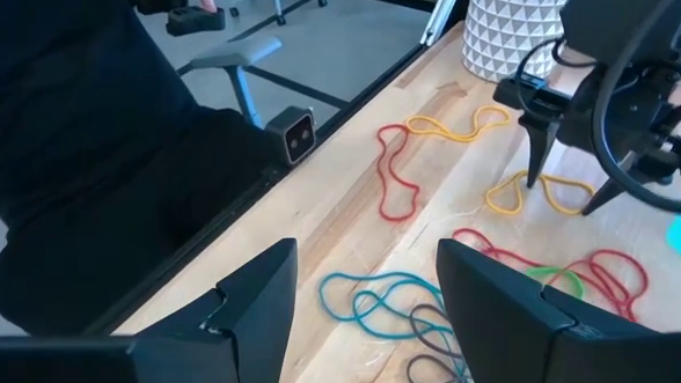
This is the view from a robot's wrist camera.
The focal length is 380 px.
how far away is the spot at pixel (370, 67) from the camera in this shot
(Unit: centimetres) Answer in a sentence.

From the lens, the spot at pixel (370, 67) is about 217.0 cm away.

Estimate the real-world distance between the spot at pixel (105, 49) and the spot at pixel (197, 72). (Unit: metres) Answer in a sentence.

The distance from the spot at pixel (105, 49) to the spot at pixel (197, 72) is 1.654 m.

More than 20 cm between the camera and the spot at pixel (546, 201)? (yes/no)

yes

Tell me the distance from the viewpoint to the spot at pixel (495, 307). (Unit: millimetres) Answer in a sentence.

The spot at pixel (495, 307) is at a depth of 76 mm.

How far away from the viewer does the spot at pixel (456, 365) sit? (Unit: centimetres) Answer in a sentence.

The spot at pixel (456, 365) is at a depth of 26.6 cm.

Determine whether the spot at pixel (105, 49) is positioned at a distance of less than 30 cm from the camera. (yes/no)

no

